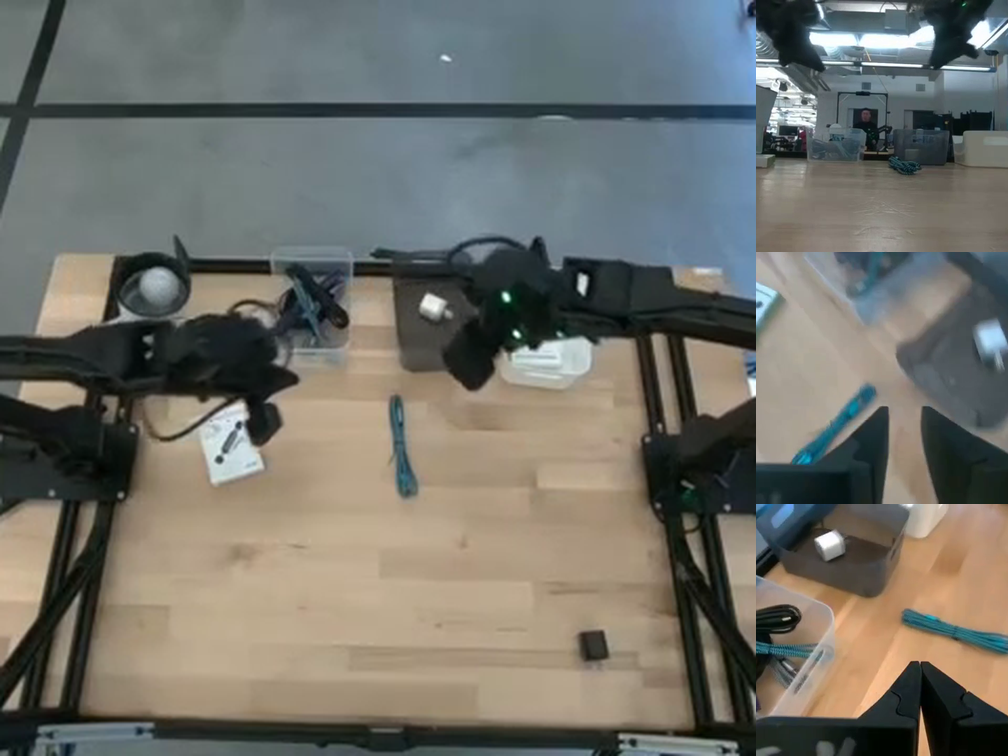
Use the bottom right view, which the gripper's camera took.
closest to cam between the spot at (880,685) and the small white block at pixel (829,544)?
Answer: The spot at (880,685)
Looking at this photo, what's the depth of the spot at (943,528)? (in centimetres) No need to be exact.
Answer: 45 centimetres
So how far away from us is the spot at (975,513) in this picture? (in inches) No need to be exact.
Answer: 19 inches
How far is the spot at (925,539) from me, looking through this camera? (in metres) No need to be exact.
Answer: 0.44 metres
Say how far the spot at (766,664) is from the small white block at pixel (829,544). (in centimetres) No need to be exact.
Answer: 21 centimetres
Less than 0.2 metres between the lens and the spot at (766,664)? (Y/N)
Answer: N
